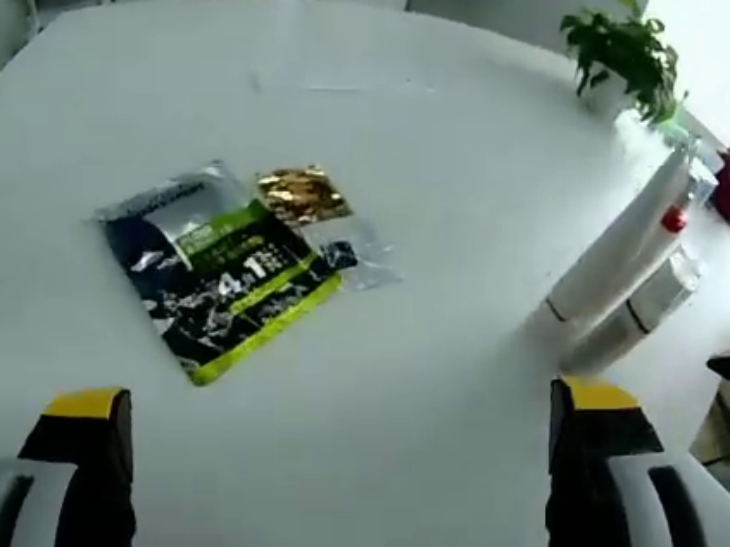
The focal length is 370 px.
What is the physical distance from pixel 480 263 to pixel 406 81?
0.350 meters

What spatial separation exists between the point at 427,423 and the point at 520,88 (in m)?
0.717

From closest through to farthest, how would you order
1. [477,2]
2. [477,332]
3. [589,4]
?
[477,332] → [589,4] → [477,2]

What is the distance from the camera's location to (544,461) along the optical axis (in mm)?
199

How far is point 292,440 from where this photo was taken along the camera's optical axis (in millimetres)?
178

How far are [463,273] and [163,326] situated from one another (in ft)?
0.716

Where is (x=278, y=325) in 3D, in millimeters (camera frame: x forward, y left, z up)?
(217, 52, -32)

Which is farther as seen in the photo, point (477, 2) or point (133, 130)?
point (477, 2)

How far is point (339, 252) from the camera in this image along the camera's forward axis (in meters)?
0.262

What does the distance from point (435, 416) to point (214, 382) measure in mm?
129

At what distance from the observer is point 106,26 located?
0.448 metres

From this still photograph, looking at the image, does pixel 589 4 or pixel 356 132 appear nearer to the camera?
pixel 356 132

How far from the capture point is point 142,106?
1.035ft

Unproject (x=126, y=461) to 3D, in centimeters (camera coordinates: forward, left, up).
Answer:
(7.3, 6.1, -5.4)

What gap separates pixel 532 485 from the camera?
7.38 inches

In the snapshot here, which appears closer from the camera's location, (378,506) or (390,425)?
(378,506)

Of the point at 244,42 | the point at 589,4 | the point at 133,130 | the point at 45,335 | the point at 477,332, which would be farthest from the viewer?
the point at 589,4

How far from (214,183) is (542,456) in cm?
31.7

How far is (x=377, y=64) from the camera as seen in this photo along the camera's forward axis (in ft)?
1.700

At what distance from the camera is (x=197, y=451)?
16.0 centimetres

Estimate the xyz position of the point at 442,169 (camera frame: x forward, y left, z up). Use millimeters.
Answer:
(364, -82, 106)

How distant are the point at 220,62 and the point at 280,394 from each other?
1.451ft

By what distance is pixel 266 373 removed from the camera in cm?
19.7
